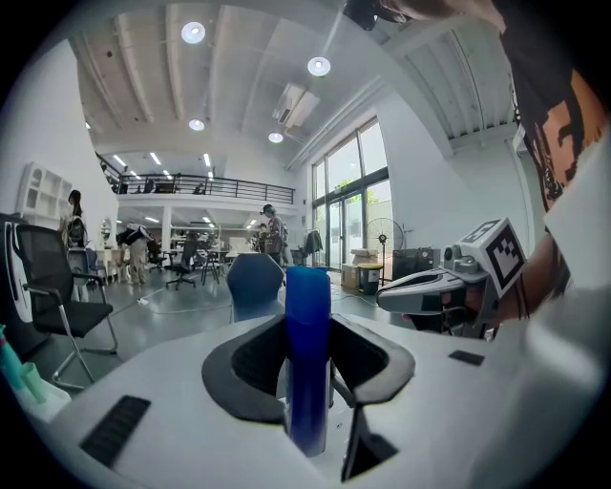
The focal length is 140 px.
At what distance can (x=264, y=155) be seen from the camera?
5.794 m

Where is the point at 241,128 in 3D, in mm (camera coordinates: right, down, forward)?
(-2852, -5007, 4947)

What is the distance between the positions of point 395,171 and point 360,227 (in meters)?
1.727

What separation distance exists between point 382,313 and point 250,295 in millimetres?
1709

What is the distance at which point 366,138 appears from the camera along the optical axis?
3.447 meters

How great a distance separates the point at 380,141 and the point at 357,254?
3.015 metres

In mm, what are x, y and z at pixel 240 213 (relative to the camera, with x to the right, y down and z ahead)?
(-2987, -1356, 6042)

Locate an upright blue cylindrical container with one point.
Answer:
[308, 290]

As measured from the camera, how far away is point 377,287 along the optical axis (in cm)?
247.3

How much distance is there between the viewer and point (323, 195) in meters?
5.236

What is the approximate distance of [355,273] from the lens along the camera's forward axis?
283.9 centimetres

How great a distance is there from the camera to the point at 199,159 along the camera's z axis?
5555 millimetres

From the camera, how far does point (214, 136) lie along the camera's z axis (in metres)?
4.741

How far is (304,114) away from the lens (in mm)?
3703

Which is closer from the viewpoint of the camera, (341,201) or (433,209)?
(433,209)

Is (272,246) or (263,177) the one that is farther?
(263,177)

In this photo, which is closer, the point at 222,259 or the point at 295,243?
the point at 222,259

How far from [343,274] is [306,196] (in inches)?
141.97
